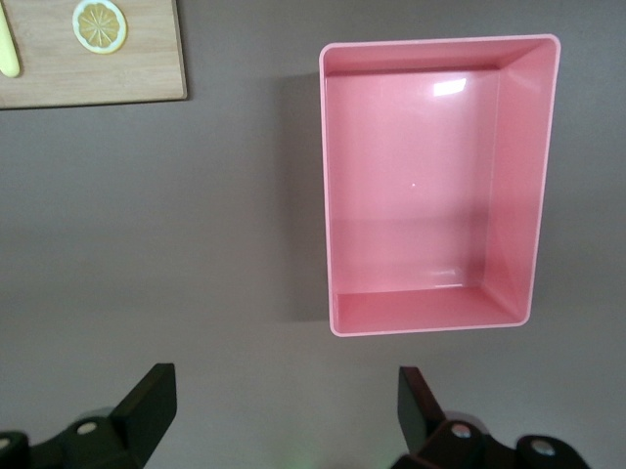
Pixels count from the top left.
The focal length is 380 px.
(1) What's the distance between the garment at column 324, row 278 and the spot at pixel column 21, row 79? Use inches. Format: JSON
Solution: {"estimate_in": null}
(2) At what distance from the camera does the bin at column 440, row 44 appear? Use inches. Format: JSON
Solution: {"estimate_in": 14.7}
